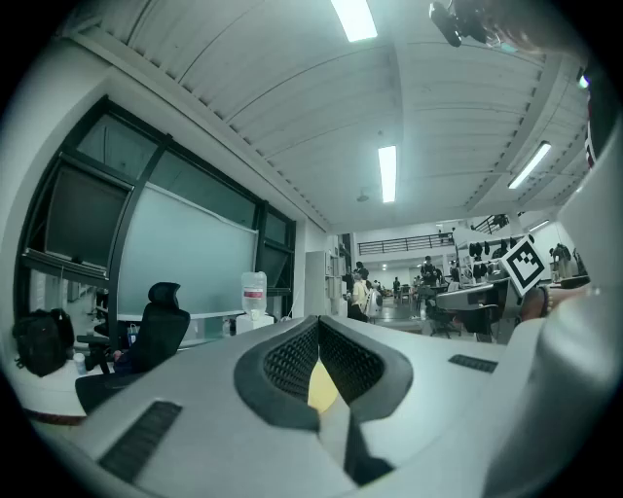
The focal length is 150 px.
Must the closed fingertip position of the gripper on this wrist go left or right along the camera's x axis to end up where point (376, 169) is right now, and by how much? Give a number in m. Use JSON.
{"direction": "right", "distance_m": 0.924}

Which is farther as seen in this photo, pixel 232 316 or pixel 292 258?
pixel 292 258

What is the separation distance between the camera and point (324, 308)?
2422 millimetres

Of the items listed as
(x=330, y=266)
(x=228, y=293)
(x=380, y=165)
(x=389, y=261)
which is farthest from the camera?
(x=389, y=261)

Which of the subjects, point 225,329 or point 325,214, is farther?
point 325,214

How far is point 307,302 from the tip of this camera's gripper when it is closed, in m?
2.657

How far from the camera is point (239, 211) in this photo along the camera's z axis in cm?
201.9

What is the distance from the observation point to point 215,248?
1573 mm

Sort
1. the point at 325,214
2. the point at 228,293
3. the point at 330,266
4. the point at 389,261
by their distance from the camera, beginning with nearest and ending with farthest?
1. the point at 228,293
2. the point at 330,266
3. the point at 325,214
4. the point at 389,261

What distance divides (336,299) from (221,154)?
10.082ft

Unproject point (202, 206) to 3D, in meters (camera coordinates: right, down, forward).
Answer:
(-1.337, -0.491, 1.498)

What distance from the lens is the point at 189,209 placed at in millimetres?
1289

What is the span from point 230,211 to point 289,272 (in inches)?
60.60

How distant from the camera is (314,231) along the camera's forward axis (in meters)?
3.382

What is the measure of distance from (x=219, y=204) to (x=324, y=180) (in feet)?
5.292

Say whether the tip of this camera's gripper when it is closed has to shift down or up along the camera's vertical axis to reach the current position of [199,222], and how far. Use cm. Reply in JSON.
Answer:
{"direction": "up", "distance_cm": 33.5}

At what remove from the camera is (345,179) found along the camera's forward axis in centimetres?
223.5

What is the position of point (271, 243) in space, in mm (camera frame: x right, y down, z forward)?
(-708, -61, 2377)

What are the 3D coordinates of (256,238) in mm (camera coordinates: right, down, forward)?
(-880, -131, 2166)

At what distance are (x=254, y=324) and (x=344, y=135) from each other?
2240mm

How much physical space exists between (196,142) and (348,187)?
227.5 centimetres

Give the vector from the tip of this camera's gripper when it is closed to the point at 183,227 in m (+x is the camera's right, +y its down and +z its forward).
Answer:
(-1.364, -0.264, 1.120)

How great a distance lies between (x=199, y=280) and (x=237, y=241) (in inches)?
28.17

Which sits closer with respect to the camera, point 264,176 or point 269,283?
point 264,176

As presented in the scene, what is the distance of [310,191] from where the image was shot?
8.417 feet

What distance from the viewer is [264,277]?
4.933ft

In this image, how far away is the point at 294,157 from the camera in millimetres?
1808
